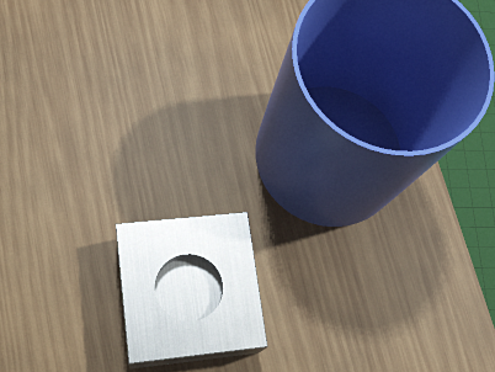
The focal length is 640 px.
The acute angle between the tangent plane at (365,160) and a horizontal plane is 90 deg.
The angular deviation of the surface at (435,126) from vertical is 1 deg.
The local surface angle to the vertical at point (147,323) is 90 deg.
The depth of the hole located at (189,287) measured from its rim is 0.008 m.
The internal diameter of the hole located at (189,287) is 0.034 m.
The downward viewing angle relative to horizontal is 67 deg.
